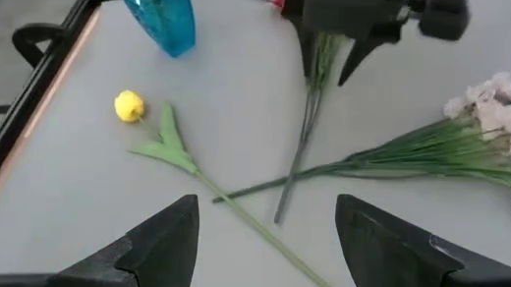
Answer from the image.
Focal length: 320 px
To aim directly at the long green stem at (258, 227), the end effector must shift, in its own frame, down.
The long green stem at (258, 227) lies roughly 18.6 cm from the fingertips.
